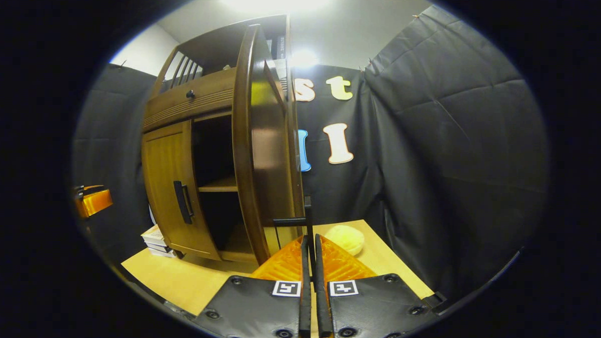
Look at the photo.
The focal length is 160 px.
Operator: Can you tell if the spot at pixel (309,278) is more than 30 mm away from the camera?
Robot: Yes.
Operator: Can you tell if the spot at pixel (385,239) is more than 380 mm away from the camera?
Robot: Yes.
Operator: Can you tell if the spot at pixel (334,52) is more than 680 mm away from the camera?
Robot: Yes.
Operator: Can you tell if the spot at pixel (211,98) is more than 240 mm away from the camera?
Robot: Yes.
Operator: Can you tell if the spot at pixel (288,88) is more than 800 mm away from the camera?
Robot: No.
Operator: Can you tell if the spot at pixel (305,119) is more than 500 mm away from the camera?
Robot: Yes.
